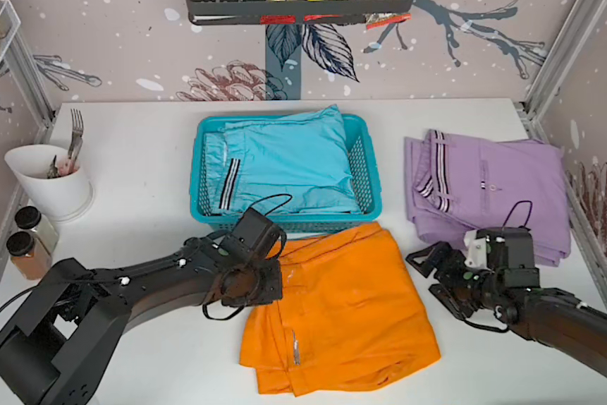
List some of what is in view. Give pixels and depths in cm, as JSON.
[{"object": "folded teal pants", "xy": [297, 162], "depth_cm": 103.1}, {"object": "brown spice jar", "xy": [30, 257], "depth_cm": 91.5}, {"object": "teal plastic basket", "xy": [364, 172], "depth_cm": 99.4}, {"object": "white utensil holder cup", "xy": [68, 197], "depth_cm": 99.0}]
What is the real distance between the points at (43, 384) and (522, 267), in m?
0.63
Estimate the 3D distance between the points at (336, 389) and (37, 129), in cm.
92.2
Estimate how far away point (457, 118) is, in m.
1.22
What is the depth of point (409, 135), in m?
1.16
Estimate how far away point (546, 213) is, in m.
1.03
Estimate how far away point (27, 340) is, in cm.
47.7
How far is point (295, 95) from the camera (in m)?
1.26
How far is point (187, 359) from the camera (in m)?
0.85
